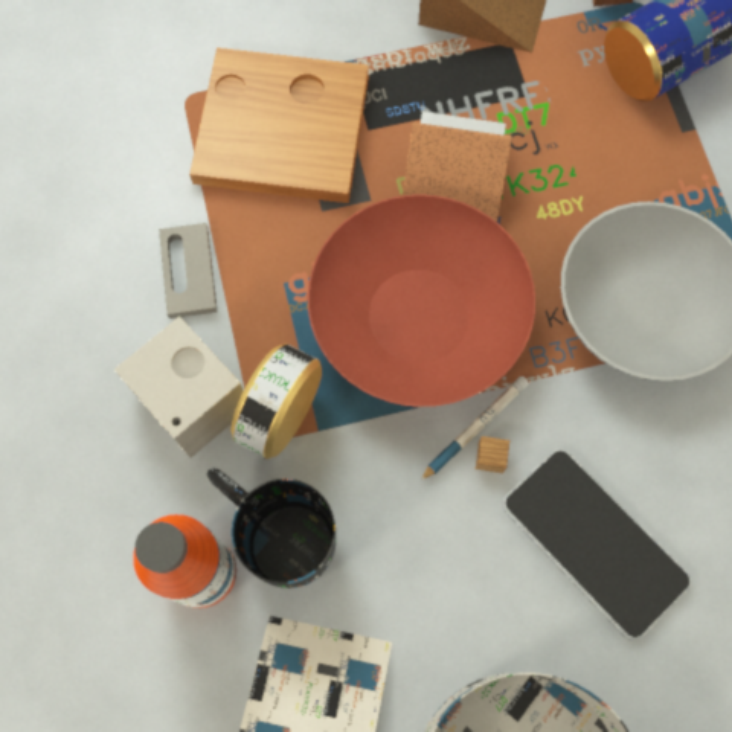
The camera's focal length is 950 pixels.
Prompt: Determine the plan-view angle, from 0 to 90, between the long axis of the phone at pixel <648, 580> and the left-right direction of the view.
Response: ~48°.

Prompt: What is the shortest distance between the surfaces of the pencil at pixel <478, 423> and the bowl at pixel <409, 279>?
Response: ~27 mm.

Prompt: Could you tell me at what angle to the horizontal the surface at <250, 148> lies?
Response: ~0°.

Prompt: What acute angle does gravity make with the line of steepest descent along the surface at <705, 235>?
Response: ~23°.

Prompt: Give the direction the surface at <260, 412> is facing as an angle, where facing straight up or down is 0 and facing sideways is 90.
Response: ~29°.

